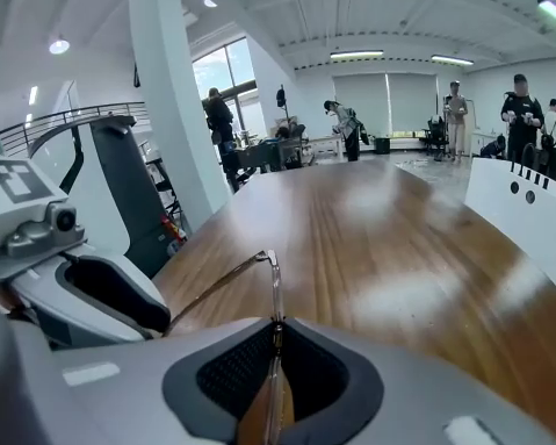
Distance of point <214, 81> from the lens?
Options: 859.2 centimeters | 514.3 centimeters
514.3 centimeters

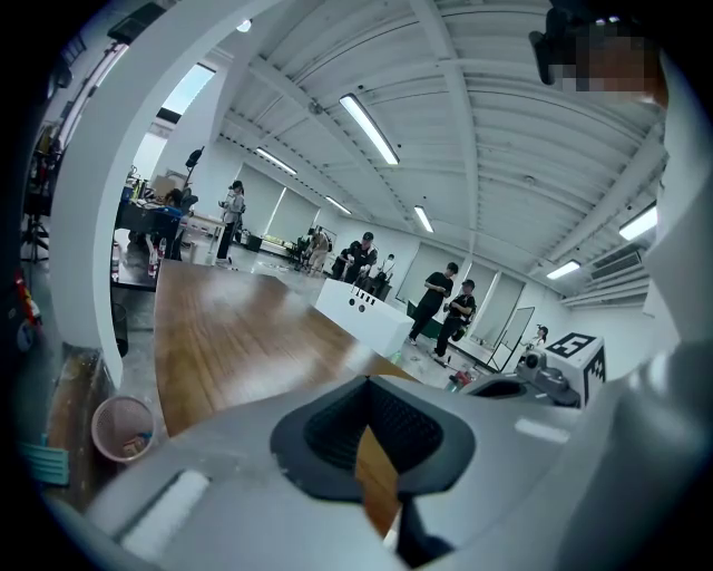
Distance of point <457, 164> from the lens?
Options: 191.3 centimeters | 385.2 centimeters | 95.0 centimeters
191.3 centimeters

